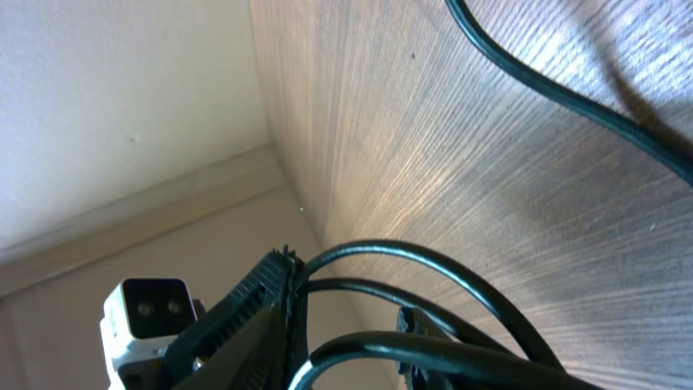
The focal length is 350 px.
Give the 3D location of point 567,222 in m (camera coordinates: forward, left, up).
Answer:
(0.155, -0.100, -0.013)

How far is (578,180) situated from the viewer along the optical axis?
5.59 inches

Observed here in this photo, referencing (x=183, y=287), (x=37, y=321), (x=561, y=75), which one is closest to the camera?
(x=561, y=75)

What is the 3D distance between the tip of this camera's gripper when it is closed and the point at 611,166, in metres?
0.114

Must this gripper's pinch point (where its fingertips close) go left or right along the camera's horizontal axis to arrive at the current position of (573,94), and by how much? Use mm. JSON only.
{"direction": "right", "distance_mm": 85}

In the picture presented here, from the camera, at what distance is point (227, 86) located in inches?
23.78

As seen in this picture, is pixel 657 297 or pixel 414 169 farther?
pixel 414 169

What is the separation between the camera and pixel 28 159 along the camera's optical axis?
534 millimetres

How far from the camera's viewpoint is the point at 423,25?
18.8 cm

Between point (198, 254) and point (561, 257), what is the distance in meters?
0.699

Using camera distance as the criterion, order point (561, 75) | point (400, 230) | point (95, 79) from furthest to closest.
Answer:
point (95, 79)
point (400, 230)
point (561, 75)

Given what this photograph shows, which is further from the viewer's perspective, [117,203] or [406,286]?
[117,203]

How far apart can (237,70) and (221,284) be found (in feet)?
1.364

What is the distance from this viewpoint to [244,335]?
0.073 meters

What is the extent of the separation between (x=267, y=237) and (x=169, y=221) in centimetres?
21.3

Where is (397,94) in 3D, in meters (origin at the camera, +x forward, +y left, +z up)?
(0.240, -0.037, 0.068)

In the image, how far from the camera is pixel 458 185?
218 mm

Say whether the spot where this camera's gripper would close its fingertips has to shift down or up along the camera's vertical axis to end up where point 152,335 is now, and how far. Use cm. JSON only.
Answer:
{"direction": "down", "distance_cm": 4.4}

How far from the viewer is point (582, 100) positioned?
0.412 feet

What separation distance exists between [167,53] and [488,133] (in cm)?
48.3

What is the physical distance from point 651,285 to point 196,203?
765mm

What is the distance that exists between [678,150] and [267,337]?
132mm

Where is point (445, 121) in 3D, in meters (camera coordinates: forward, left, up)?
(0.205, -0.060, 0.042)

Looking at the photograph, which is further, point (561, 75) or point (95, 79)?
point (95, 79)

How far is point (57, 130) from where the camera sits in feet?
1.689

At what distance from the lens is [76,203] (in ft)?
2.215

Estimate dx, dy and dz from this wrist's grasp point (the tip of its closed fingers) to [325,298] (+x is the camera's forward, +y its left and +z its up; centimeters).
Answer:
(61.9, 3.6, -17.8)
